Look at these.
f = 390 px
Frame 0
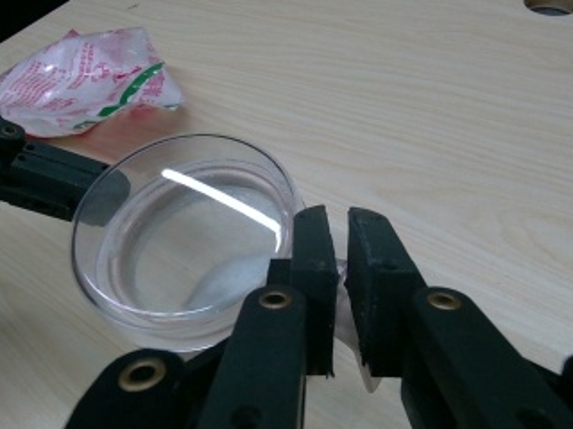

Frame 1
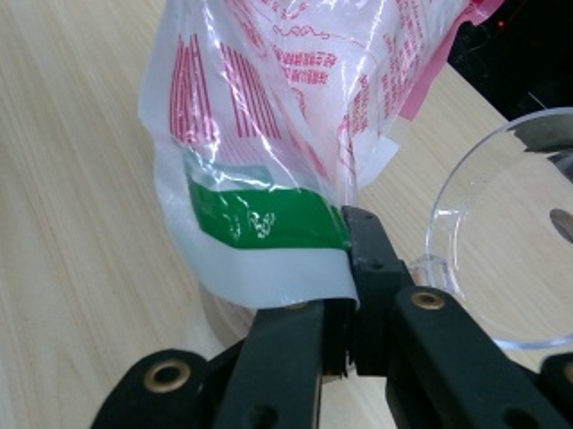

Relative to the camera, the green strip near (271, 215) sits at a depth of 3.3 inches.
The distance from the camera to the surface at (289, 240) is 3.3 inches.
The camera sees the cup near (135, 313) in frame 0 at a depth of 4.5 inches.
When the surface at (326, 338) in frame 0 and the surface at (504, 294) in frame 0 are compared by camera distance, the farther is the surface at (504, 294) in frame 0.
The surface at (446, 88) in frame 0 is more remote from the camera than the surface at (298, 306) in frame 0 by 9.2 inches.
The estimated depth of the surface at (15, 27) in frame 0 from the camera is 21.9 inches.
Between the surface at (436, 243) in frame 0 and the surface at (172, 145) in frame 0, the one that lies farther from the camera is the surface at (436, 243) in frame 0.
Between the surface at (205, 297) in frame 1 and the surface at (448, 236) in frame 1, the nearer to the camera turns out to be the surface at (448, 236) in frame 1.
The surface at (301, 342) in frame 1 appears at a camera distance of 2.5 inches.
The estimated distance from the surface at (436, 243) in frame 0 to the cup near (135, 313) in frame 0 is 6.8 inches.
